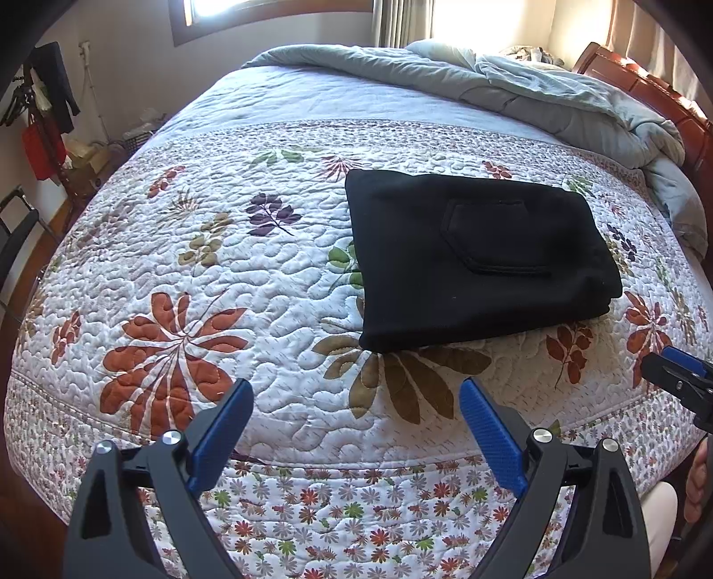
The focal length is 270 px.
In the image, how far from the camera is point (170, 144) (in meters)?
0.468

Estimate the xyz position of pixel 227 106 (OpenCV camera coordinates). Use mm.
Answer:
(-388, -593, 602)

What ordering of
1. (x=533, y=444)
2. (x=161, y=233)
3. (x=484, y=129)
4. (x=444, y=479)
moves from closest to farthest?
(x=533, y=444) → (x=444, y=479) → (x=161, y=233) → (x=484, y=129)

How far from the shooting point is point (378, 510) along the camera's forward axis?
154 mm

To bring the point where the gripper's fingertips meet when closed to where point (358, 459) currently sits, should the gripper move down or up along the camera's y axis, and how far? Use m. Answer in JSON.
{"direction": "down", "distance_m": 0.078}

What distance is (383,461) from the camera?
6.89 inches

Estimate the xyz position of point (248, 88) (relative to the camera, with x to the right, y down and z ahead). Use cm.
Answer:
(-38.4, -76.1, 69.5)

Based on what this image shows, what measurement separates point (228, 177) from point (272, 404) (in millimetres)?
337

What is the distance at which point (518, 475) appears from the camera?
0.199 ft

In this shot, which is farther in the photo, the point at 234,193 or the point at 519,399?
the point at 234,193

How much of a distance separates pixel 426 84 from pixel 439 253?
2.675ft

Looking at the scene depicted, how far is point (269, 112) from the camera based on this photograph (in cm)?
55.6

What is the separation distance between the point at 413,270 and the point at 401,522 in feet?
0.636

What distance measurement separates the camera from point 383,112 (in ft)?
1.797

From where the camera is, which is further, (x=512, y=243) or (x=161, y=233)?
(x=161, y=233)

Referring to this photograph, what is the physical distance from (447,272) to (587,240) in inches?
7.20

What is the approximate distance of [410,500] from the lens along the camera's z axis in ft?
0.519

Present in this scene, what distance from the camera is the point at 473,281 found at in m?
0.209

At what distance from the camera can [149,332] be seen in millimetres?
209

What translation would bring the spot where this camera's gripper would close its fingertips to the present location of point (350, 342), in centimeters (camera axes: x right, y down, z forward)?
(-0.4, -0.3, 9.0)

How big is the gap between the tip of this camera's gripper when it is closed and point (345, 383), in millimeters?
77

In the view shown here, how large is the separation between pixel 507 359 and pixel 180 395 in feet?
0.926

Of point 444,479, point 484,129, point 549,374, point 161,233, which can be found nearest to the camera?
point 444,479

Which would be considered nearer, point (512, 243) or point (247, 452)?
point (247, 452)

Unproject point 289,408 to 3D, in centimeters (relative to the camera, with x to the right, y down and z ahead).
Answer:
(-4.9, 7.8, 18.8)

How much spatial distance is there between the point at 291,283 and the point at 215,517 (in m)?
0.217

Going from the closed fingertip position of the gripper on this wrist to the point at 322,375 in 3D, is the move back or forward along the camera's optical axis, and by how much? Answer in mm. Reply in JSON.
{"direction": "forward", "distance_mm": 74}
